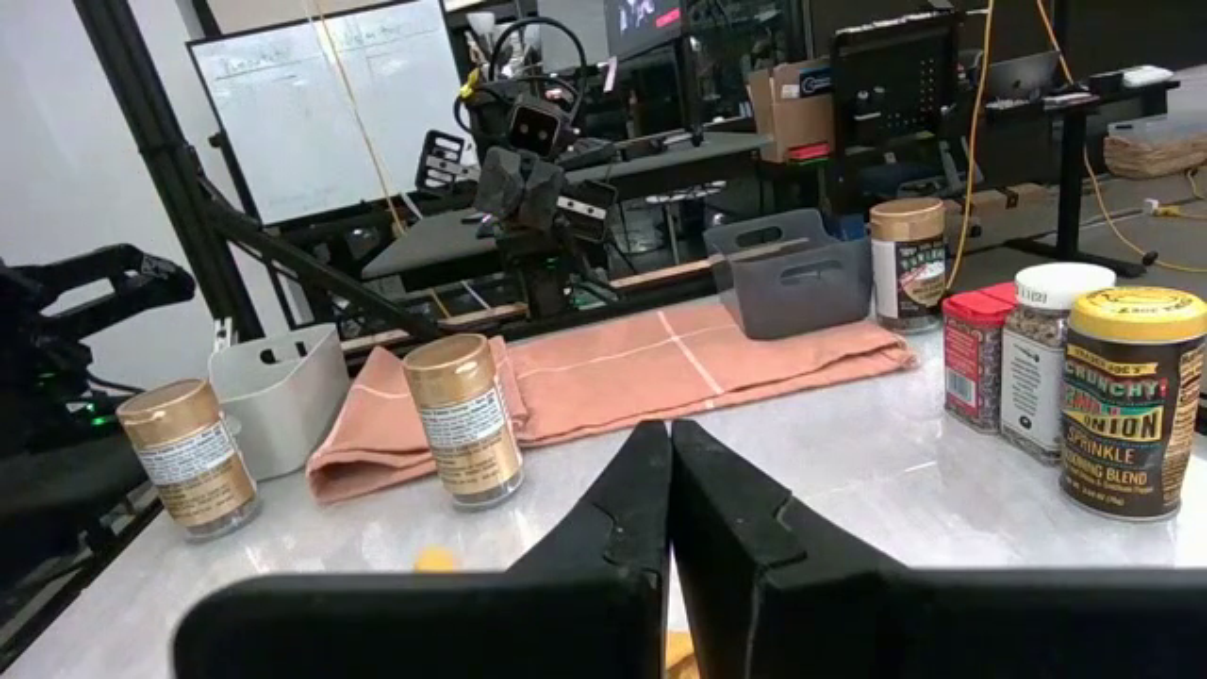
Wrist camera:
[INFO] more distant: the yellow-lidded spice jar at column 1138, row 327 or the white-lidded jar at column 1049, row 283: The white-lidded jar.
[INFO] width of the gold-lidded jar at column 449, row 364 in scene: 5.5 cm.
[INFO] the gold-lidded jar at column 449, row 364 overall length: 11.9 cm.
